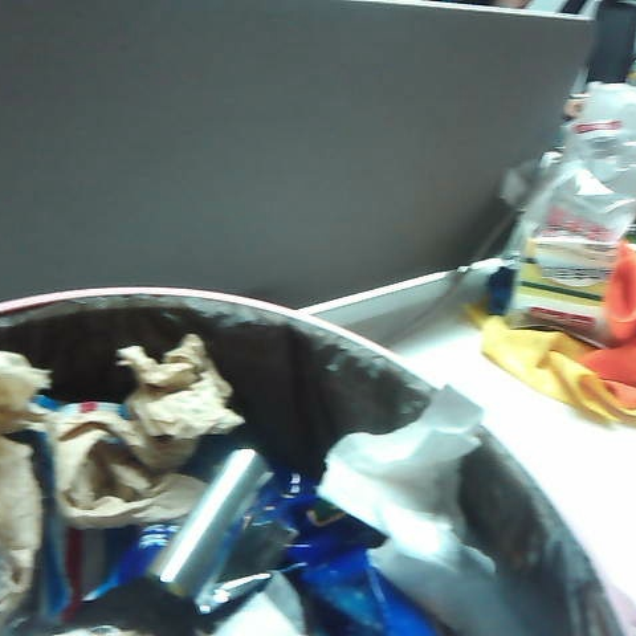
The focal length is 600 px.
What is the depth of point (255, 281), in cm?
62.0
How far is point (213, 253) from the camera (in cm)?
56.6
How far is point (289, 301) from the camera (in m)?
0.669
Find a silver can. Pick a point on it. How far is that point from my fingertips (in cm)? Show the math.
Where the fingertips would meet: pixel (218, 560), depth ≈ 9.5 cm
Silver can: pixel (213, 520), depth ≈ 17.2 cm
Ahead = object depth - fingertip depth = 17.2 - 9.5 = 7.7 cm
Right of the fingertips ≈ -0.9 cm
Down from the fingertips ≈ 1.9 cm
Straight-line distance = sqrt(ahead^2 + right^2 + down^2) = sqrt(7.7^2 + (-0.9)^2 + 1.9^2) = 8.0 cm
